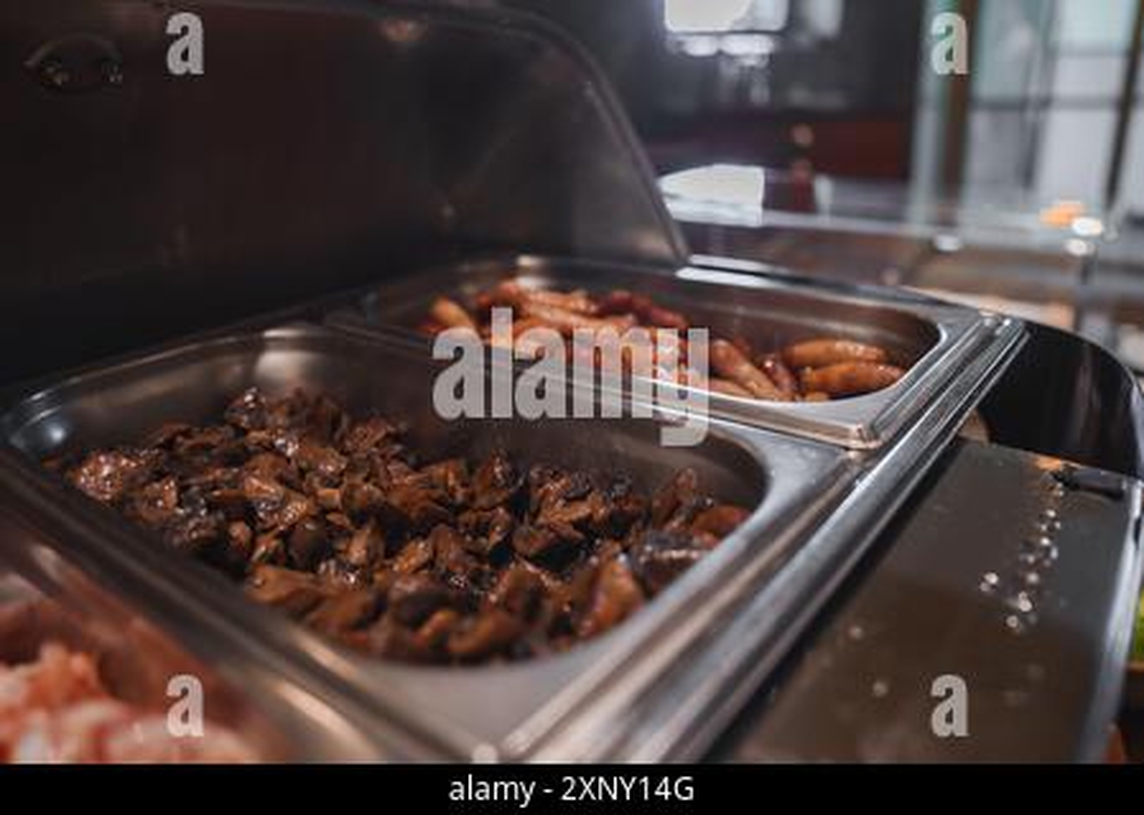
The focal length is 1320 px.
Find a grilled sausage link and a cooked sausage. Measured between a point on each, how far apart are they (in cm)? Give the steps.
Grilled sausage link: at (831, 352), depth ≈ 61.7 cm
Cooked sausage: at (572, 319), depth ≈ 65.1 cm
Gap across the image ≈ 12.2 cm
Depth gap = 65.1 − 61.7 = 3.4 cm
Total distance = √(gap across the image² + depth gap²) = √(12.2² + 3.4²) = 12.7 cm
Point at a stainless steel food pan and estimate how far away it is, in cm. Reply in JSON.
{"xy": [752, 319], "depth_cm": 66.6}
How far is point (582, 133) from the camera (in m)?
0.724
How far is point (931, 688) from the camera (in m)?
0.409
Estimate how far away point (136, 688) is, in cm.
41.9
